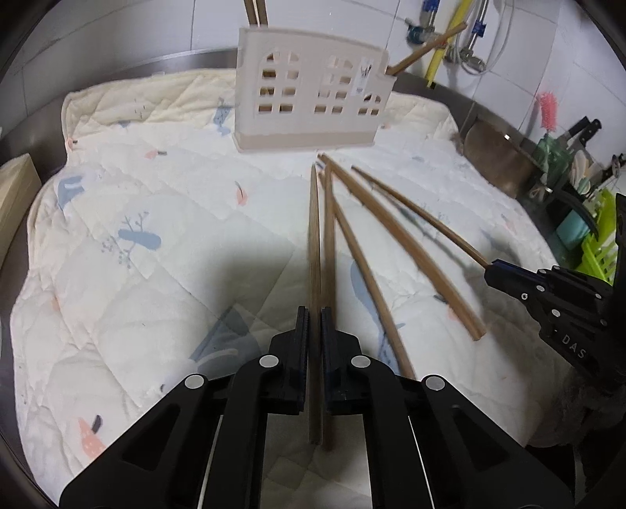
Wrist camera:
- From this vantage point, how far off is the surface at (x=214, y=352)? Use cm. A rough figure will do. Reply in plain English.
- 12 centimeters or so.
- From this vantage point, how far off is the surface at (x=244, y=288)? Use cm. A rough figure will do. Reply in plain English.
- 15 centimeters or so.
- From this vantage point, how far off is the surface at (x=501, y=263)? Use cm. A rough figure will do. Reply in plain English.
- 15 centimeters or so.
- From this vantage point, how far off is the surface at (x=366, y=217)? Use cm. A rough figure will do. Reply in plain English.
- 21 centimeters or so.
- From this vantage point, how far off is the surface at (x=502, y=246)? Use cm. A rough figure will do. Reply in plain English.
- 23 centimeters or so.
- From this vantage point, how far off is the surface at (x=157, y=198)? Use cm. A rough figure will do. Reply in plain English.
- 18 centimeters or so.
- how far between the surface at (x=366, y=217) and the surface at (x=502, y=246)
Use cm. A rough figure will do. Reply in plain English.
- About 18 centimeters apart.
